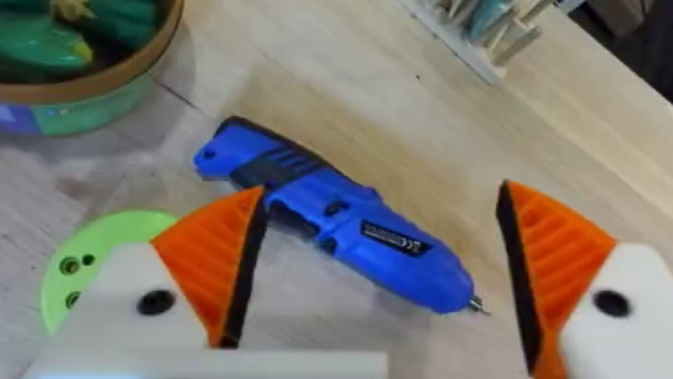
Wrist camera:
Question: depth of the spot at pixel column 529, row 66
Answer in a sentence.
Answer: The depth is 46 centimetres.

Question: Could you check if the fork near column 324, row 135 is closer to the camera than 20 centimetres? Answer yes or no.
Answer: I don't see a fork.

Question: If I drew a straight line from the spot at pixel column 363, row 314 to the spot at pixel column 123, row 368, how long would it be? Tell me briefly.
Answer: Roughly 26 centimetres in a straight line.

